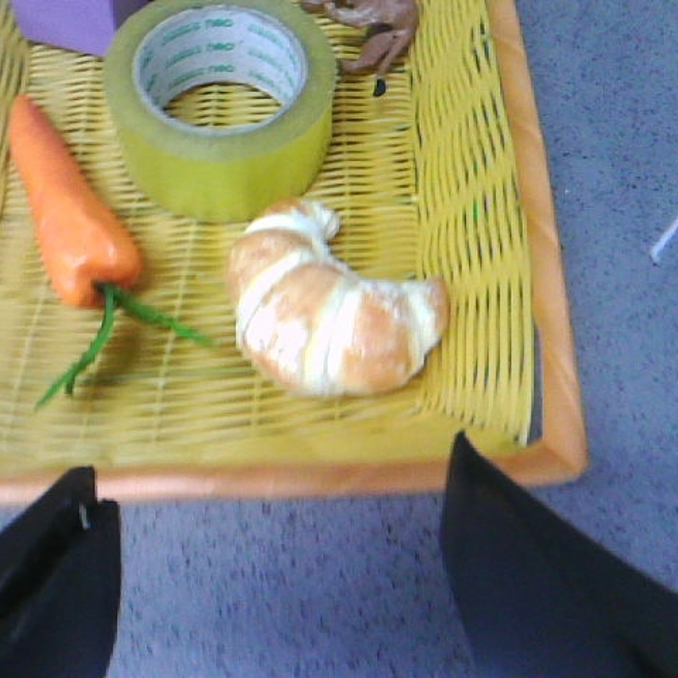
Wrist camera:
If this photo were flipped vertically, would the yellow tape roll appear on the left or right side of the gripper? Return JSON. -> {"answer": "left"}
Which direction of camera yaw, right or left, would bring the yellow tape roll closer to the middle of the image? Return JSON. -> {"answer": "left"}
